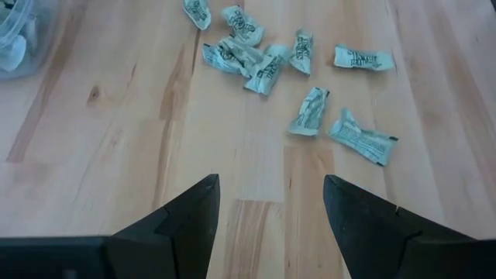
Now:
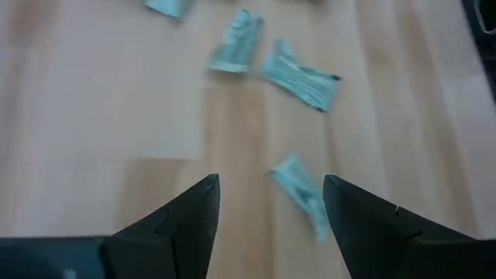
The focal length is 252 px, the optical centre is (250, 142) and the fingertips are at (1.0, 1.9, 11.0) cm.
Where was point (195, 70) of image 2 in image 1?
[278, 134]
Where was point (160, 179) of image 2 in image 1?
[253, 217]
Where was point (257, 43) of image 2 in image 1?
[326, 111]
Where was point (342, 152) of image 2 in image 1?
[401, 198]
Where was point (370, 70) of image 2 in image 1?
[425, 130]
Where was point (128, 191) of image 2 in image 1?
[231, 224]
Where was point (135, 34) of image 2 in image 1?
[236, 108]
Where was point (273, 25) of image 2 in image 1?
[339, 97]
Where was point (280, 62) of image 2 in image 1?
[345, 126]
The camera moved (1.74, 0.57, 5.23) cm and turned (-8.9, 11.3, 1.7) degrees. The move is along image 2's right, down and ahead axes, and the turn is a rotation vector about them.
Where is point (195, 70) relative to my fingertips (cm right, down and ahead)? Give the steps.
Match in image 1: (278, 134)
Lens distortion: small
Without the rotation = (278, 134) rotated by (8.9, -11.3, -1.7) degrees = (227, 94)
Shift in x = 227 − 195 = 32 px
Pixels from centre = 227 − 250 = -23 px
Depth = (focal length × move right − pixels from centre × move ahead) ÷ shift = (252 × 1.74 − (-23) × 5.23) ÷ 32 = (438.48 − (-120.29)) ÷ 32 = 558.77 ÷ 32 = 17.5 cm
Right of the camera = (x − centre x) × depth ÷ focal length = (195 − 250) × 17.5 ÷ 252 = -3.8 cm
Down from the camera = (y − centre y) × depth ÷ focal length = (70 − 142) × 17.5 ÷ 252 = -5.0 cm
From the fingertips = (right, down, depth) − fingertips = (-3.8, -5.0, 17.5) − (1.0, 1.9, 11.0) = (-4.8, -6.9, 6.5) cm
Between the fingers? no
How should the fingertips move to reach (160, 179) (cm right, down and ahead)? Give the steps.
Match in image 1: (253, 217)
Lens distortion: small
Without the rotation = (253, 217) rotated by (8.9, -11.3, -1.7) degrees = (205, 177)
Shift in x = 205 − 160 = 45 px
Pixels from centre = 205 − 250 = -45 px
Depth = (focal length × move right − pixels from centre × move ahead) ÷ shift = (252 × 1.74 − (-45) × 5.23) ÷ 45 = (438.48 − (-235.35)) ÷ 45 = 673.83 ÷ 45 = 15.0 cm
Right of the camera = (x − centre x) × depth ÷ focal length = (160 − 250) × 15.0 ÷ 252 = -5.4 cm
Down from the camera = (y − centre y) × depth ÷ focal length = (179 − 142) × 15.0 ÷ 252 = 2.2 cm
From the fingertips = (right, down, depth) − fingertips = (-5.4, 2.2, 15.0) − (1.0, 1.9, 11.0) = (-6.4, 0.3, 4.0) cm
Between the fingers? no
